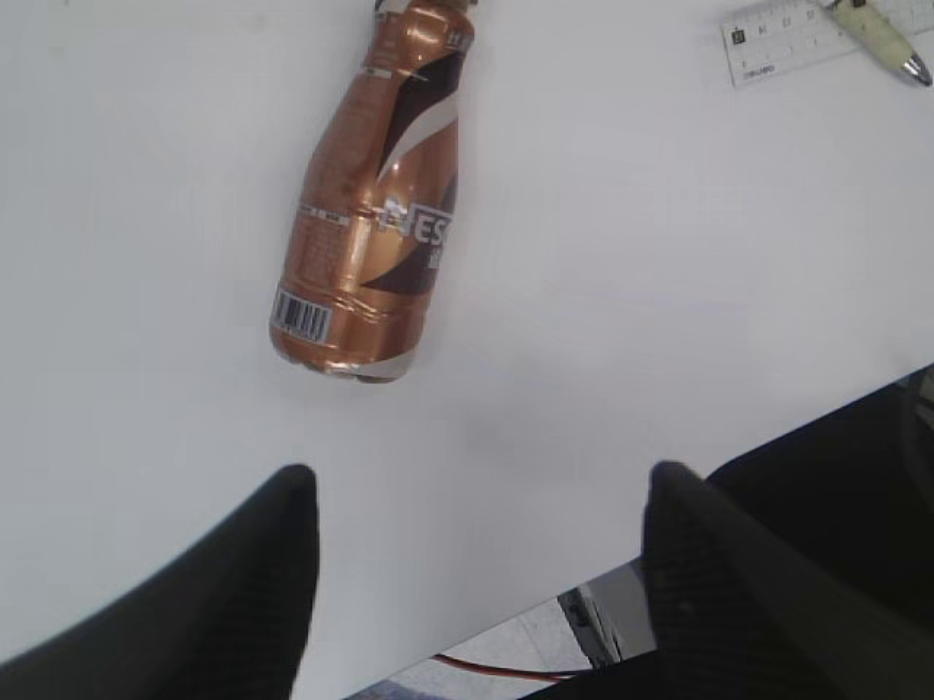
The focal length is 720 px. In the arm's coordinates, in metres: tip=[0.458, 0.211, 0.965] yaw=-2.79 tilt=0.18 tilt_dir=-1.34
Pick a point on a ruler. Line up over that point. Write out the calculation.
Ruler: pixel (774, 37)
Where the gripper would land: (465, 315)
Offset right in the image ≈ 0.124 m
Offset up in the image ≈ 0.115 m
Image right, in the arm's axes = (cos(yaw), sin(yaw)) = (cos(-2.79), sin(-2.79)) = (-0.939, -0.344)
Image up, in the arm's axes = (-sin(yaw), cos(yaw)) = (0.344, -0.939)
Move = offset right × image right + offset up × image up = 0.124 × (-0.939, -0.344) + 0.115 × (0.344, -0.939) = (-0.077, -0.151) m
Goal = tip + move = (0.458, 0.211) + (-0.077, -0.151) = (0.381, 0.060) m
Distance to move = √((-0.077)² + (-0.151)²) = 0.169 m
Lined up already (within 0.02 m)? 0.169 ≥ 0.02, so no
